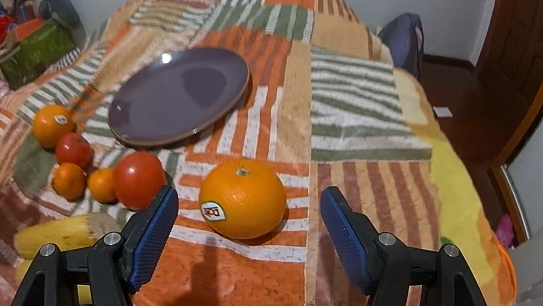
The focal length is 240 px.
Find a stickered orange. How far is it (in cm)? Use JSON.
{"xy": [243, 197], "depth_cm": 14.9}
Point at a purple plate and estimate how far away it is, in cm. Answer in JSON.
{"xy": [176, 94], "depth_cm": 30.8}
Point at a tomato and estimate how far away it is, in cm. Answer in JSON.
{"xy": [140, 179], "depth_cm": 17.2}
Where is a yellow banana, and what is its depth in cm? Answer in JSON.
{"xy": [59, 234], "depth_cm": 13.5}
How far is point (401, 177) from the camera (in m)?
0.189
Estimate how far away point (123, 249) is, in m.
0.065
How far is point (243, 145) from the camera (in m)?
0.231
